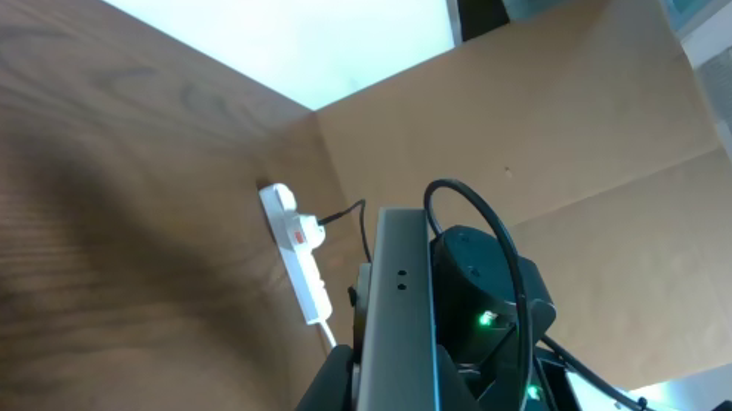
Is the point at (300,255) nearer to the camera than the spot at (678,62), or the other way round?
point at (300,255)
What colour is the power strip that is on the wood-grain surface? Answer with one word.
White
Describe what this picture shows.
A grey and black robot gripper with cables and green lights is in front of a brown wood-grain surface with a white power strip on it and plain tan panels beside it.
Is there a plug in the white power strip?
Yes, one is plugged in.
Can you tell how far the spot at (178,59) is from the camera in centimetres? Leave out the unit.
62.7
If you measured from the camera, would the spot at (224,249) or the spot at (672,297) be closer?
spot at (224,249)
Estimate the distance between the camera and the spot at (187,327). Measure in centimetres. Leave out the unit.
45.5
